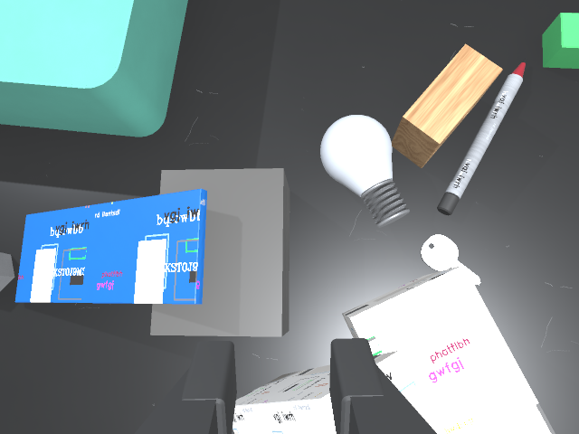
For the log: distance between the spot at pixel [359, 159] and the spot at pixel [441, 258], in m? 0.10
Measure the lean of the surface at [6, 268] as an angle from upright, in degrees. 0
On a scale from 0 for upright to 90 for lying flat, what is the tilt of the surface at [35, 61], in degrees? 90
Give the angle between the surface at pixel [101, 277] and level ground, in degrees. 24
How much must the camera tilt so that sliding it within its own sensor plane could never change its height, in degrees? 12
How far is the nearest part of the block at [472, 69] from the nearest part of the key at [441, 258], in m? 0.05
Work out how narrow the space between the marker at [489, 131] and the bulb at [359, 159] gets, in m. 0.03
